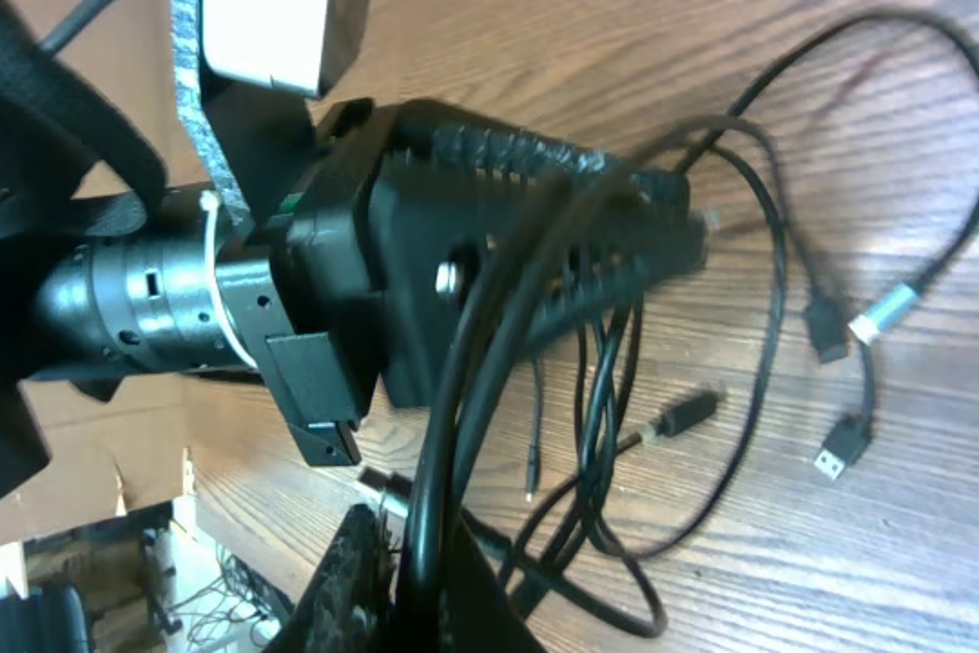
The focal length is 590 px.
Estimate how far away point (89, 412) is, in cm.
83.0
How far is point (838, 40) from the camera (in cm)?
28.0
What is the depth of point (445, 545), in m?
0.078
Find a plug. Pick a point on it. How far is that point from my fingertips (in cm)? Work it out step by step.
Where the fingertips would meet: pixel (423, 539), depth ≈ 9.5 cm
Plug: pixel (851, 436), depth ≈ 28.9 cm
Ahead = object depth − fingertip depth = 28.9 − 9.5 = 19.4 cm
Right of the fingertips ≈ 21.2 cm
Down from the fingertips ≈ 2.1 cm
Straight-line distance = √(ahead² + right² + down²) = √(19.4² + 21.2² + 2.1²) = 28.8 cm
